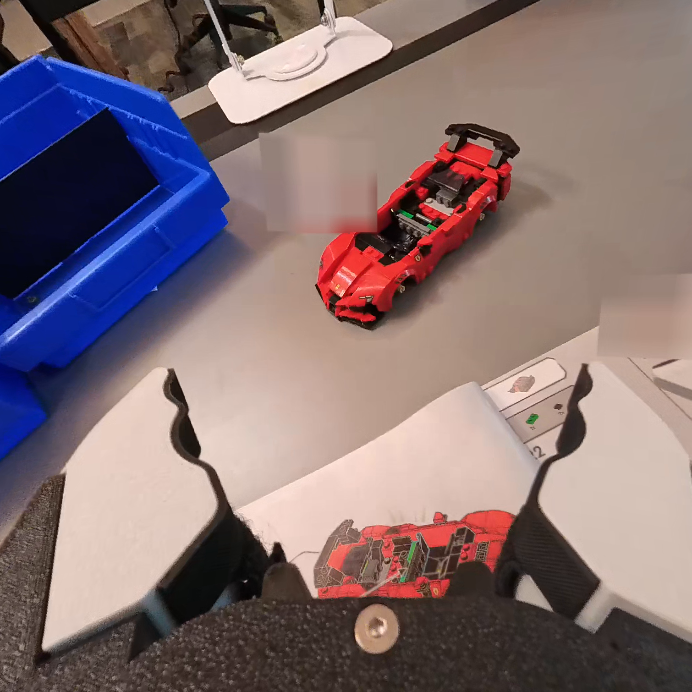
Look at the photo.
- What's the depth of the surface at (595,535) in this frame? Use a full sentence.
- The distance between the lens and the surface at (595,535) is 59 mm.
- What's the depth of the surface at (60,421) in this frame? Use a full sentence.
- The distance between the lens and the surface at (60,421) is 300 mm.
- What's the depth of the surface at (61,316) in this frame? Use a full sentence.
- The distance between the lens and the surface at (61,316) is 287 mm.
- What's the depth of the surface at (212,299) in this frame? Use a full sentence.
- The distance between the lens and the surface at (212,299) is 329 mm.
